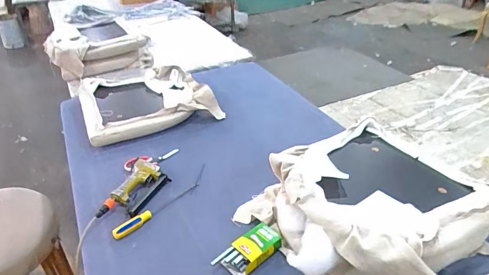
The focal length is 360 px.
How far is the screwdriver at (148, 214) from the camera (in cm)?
106.4
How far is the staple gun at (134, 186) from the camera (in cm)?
112.7
